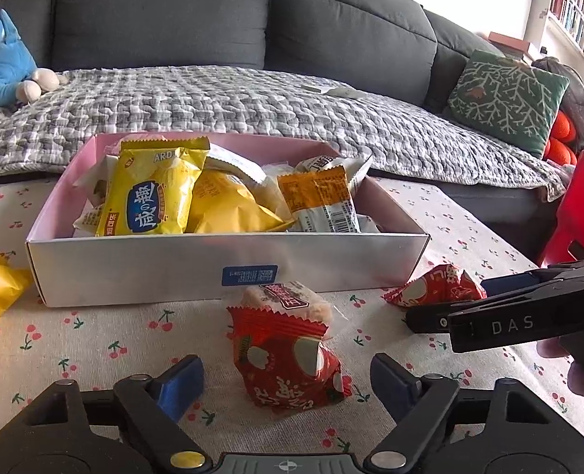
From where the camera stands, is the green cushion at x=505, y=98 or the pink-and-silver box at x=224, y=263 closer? The pink-and-silver box is in front.
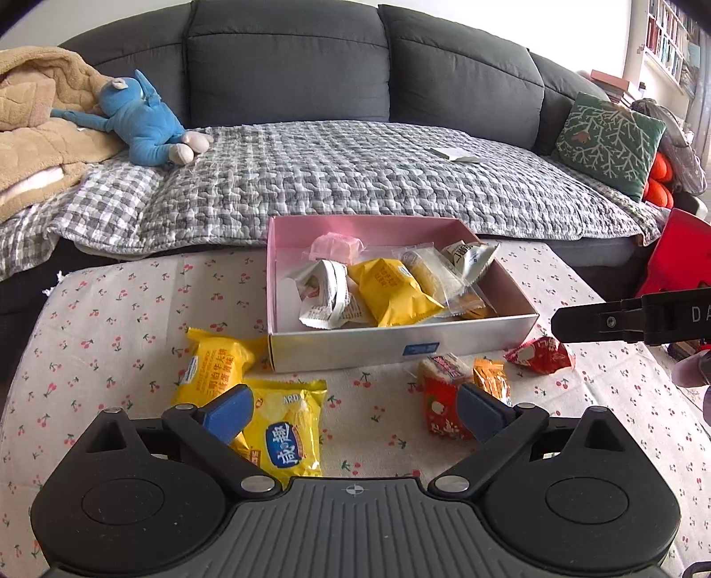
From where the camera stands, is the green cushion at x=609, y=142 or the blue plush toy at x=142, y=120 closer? The blue plush toy is in front.
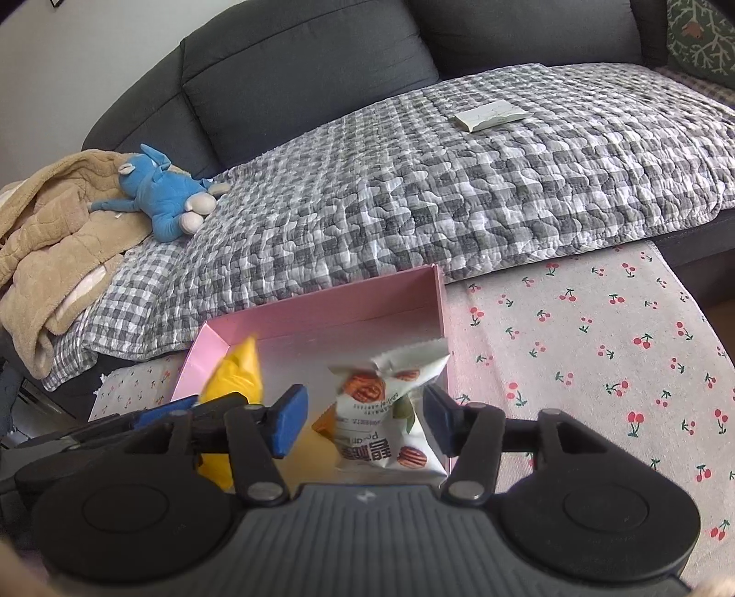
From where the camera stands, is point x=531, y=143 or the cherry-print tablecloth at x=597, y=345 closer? The cherry-print tablecloth at x=597, y=345 is in front.
